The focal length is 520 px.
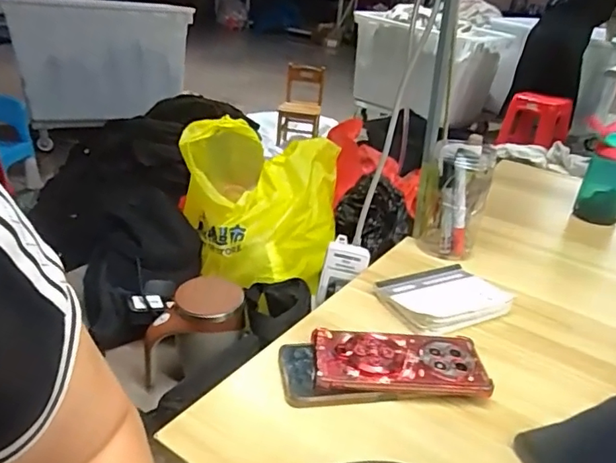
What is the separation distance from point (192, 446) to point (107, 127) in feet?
6.151

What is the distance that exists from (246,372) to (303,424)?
0.255ft

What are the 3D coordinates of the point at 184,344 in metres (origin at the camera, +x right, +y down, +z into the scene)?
(-0.164, 0.151, 0.689)

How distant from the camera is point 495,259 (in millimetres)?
754

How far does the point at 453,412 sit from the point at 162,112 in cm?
210.0

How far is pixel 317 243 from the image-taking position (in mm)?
825

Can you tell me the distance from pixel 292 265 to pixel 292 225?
6.1cm

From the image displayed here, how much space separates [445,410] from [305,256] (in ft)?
1.223

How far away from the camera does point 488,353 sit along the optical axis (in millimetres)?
557

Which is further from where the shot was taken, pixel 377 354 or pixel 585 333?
pixel 585 333

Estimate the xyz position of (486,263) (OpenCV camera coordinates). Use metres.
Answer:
(0.252, 0.045, 0.734)

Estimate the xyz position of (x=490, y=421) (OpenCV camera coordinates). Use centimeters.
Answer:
(16.5, 17.1, 46.7)

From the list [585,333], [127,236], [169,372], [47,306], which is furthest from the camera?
[127,236]

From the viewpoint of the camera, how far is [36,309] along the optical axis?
0.237 metres

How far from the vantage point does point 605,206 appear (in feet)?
2.878

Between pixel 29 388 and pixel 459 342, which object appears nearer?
pixel 29 388

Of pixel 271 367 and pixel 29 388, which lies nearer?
pixel 29 388

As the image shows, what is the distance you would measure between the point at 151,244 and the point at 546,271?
58.7cm

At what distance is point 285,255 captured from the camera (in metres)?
0.772

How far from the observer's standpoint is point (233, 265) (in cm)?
75.3

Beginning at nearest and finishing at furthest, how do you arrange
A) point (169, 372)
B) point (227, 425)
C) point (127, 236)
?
point (227, 425), point (169, 372), point (127, 236)

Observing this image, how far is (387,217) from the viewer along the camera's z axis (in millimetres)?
872

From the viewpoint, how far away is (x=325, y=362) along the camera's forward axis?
0.488m
